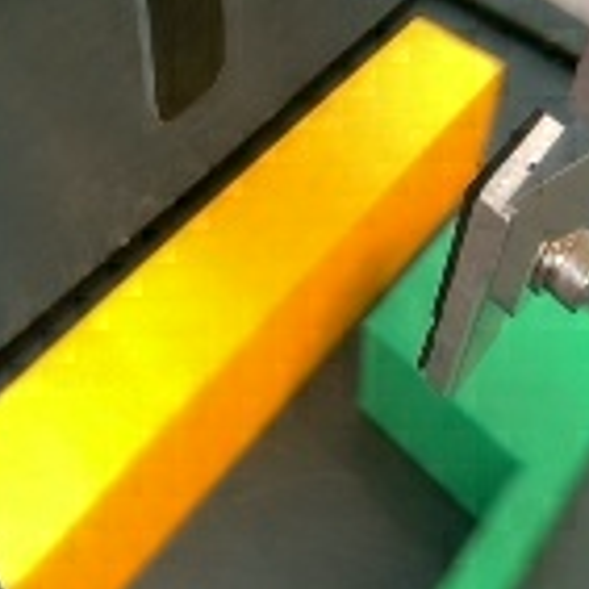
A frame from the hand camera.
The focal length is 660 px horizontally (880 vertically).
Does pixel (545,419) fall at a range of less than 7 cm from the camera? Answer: No.
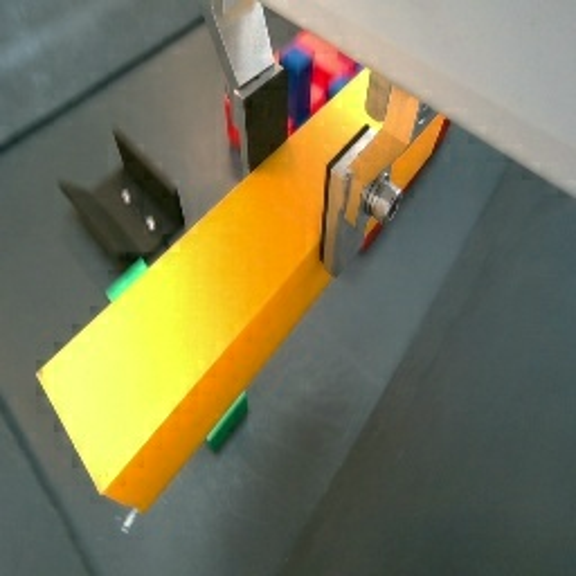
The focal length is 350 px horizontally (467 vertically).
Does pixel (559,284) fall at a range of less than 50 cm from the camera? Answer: Yes.
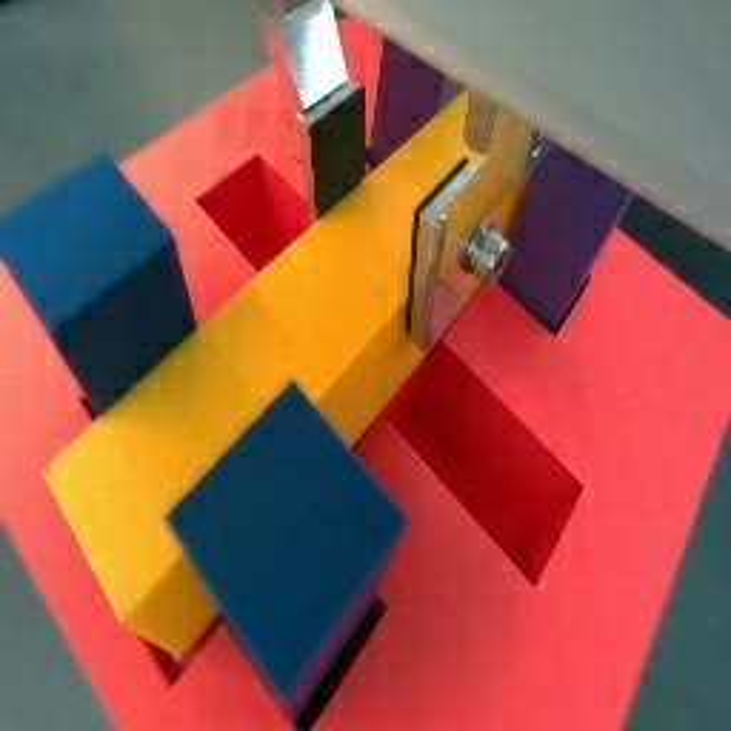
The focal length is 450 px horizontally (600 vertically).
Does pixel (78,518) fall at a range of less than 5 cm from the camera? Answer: No.
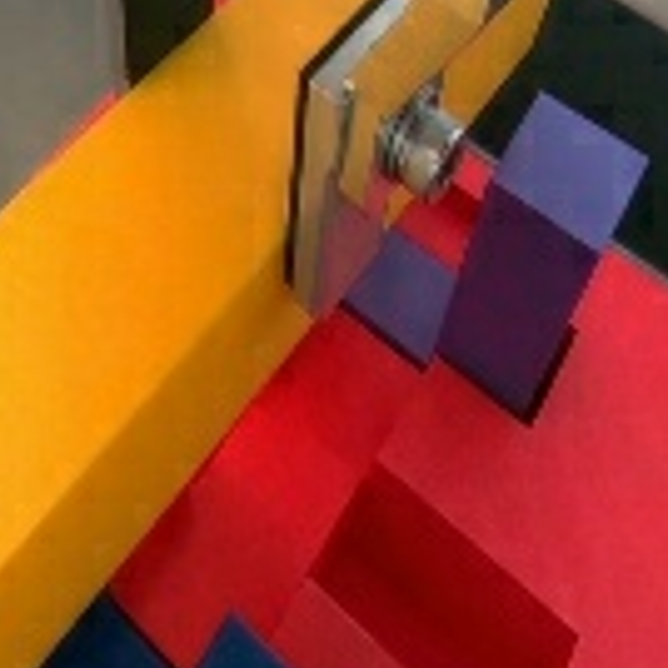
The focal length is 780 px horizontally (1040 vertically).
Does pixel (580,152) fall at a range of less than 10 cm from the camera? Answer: No.
